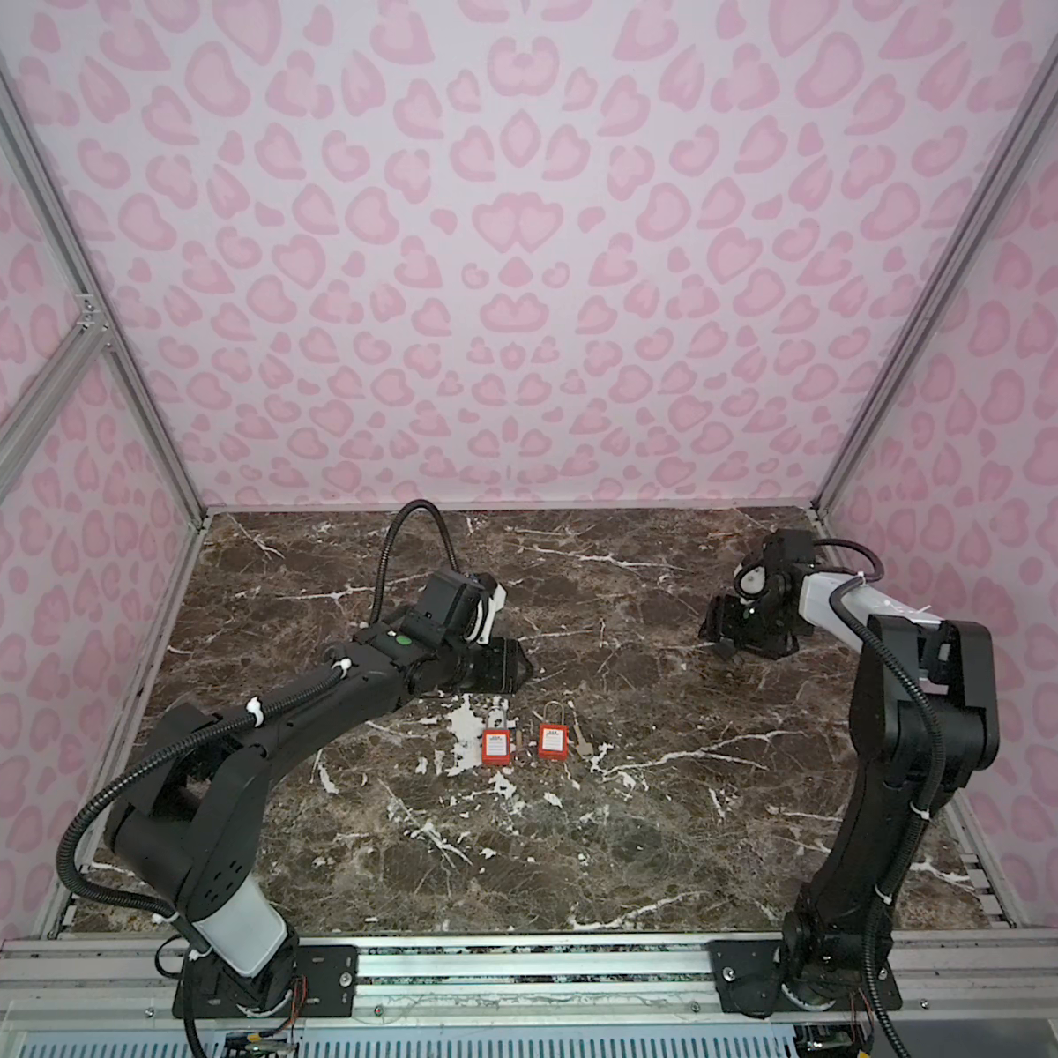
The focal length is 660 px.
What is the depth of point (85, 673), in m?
0.949
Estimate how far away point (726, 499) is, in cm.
125.9
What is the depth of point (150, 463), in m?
1.129
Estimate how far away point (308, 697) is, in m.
0.541
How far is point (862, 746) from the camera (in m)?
0.577
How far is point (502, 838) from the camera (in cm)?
85.3
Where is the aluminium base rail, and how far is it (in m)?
(552, 985), 0.759 m
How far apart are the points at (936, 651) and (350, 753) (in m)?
0.705
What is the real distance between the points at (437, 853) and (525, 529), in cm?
57.8
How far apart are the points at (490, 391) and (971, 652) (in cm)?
75.1
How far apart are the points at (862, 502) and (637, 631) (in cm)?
49.5
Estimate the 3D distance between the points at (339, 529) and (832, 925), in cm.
92.1
